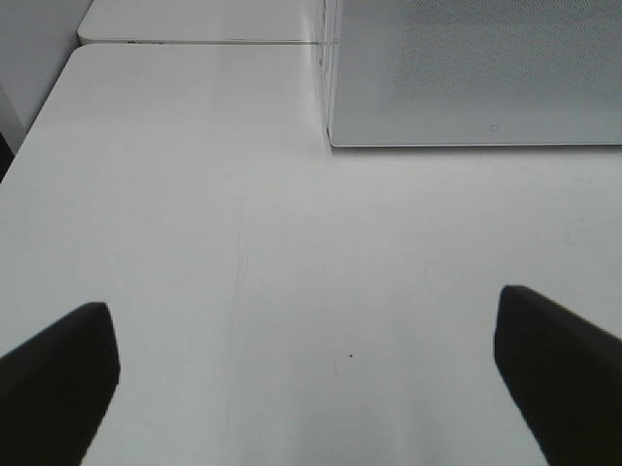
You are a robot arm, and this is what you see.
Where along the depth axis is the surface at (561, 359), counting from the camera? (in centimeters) 9.5 centimeters
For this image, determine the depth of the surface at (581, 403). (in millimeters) 89 millimeters
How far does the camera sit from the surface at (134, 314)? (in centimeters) 40.8 centimeters
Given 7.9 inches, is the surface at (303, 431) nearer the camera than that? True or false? false
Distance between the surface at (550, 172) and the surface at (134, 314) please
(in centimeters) 45.3 centimeters
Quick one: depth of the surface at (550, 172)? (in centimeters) 53.5 centimeters
